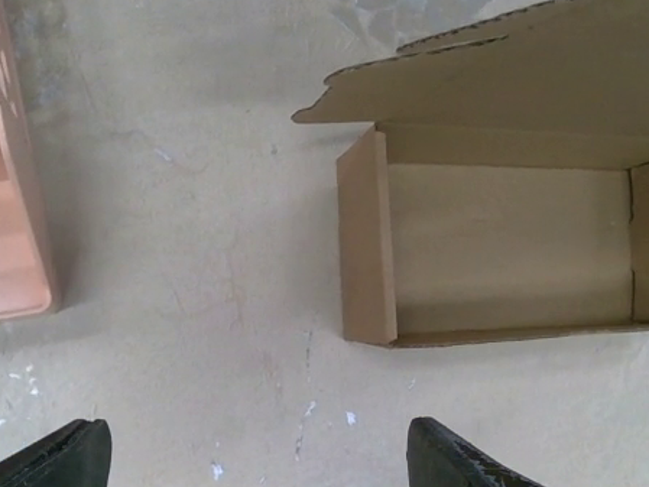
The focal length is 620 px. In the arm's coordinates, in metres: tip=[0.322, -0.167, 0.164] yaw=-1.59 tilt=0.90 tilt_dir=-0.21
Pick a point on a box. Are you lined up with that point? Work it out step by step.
Box: at (528, 169)
Going straight down, the gripper lands at: (193, 394)
Error right in the picture ≈ 0.179 m
Error up in the picture ≈ 0.120 m
Picture right, in the arm's axes = (cos(yaw), sin(yaw)) = (cos(-1.59), sin(-1.59)) = (-0.019, -1.000)
Picture up, in the arm's axes = (-sin(yaw), cos(yaw)) = (1.000, -0.019)
Move = error right * picture right + error up * picture up = 0.179 * (-0.019, -1.000) + 0.120 * (1.000, -0.019) = (0.117, -0.181) m
New position = tip + move = (0.322, -0.167) + (0.117, -0.181) = (0.439, -0.348) m
Distance to move = sqrt(0.117^2 + (-0.181)^2) = 0.216 m
Lined up (within 0.02 m)? 0.216 >= 0.02, so no
